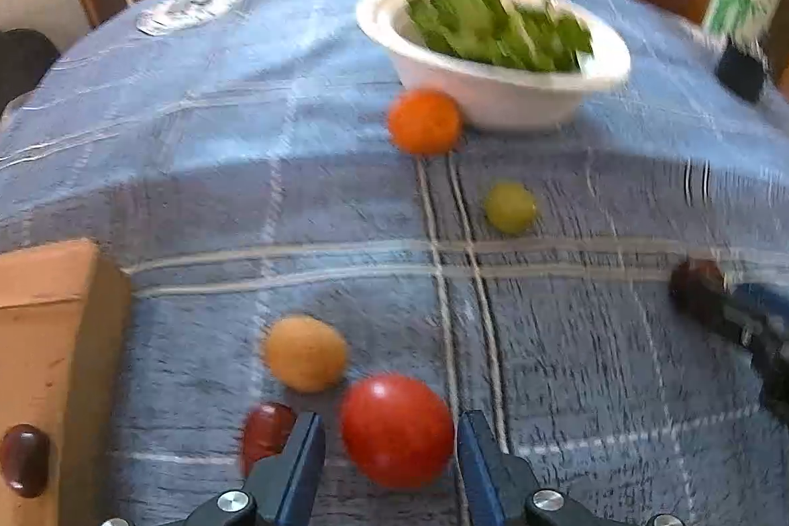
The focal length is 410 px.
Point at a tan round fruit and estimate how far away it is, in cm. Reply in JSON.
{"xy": [304, 352], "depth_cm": 12.8}
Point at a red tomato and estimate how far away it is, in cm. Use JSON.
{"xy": [397, 429], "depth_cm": 10.9}
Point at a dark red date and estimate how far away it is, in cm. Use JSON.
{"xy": [266, 436], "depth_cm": 11.8}
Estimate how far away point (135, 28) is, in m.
0.306
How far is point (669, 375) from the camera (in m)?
0.138
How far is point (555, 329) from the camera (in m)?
0.149
